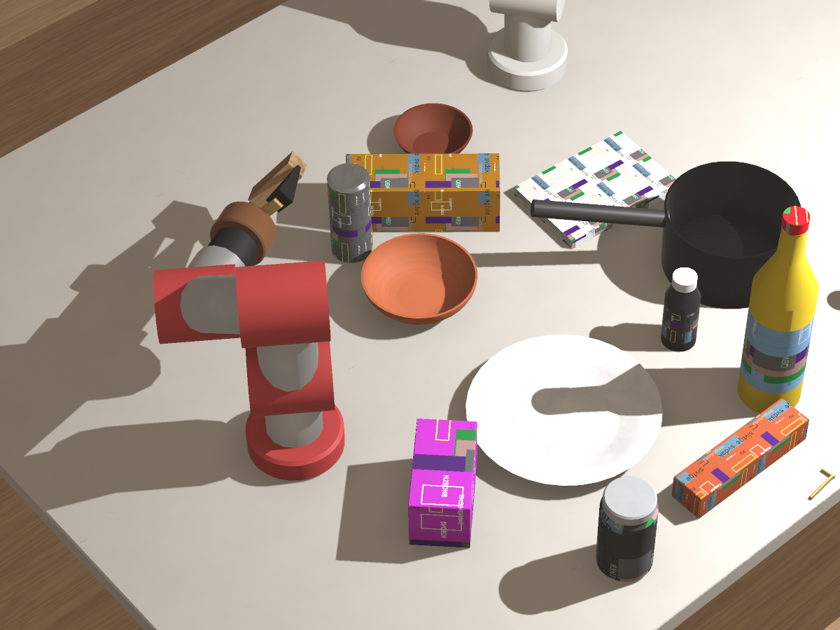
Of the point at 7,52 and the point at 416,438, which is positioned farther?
the point at 7,52

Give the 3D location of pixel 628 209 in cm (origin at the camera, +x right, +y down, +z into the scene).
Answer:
(25.8, -13.0, 277.2)

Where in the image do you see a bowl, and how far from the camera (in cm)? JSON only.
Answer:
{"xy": [419, 278], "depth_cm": 283.5}

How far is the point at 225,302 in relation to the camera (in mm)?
2480

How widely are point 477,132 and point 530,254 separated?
236mm

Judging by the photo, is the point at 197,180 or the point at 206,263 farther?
the point at 197,180

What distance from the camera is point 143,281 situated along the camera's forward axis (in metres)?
2.845

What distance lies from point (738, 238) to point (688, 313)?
21.6 centimetres

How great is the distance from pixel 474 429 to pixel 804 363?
40.2 centimetres

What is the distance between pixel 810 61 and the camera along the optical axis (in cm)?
310.6

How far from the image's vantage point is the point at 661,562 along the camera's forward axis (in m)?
2.540

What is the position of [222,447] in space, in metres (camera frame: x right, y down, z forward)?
(-0.235, 0.158, 2.661)

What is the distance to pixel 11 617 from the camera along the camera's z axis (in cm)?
335.6

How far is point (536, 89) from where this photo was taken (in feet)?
10.063

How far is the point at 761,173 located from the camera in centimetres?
283.3

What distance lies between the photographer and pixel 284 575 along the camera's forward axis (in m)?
2.536

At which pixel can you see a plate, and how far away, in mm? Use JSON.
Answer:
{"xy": [564, 409], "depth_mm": 2687}

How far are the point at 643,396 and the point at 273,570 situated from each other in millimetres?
496

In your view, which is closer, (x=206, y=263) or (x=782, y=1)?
(x=206, y=263)
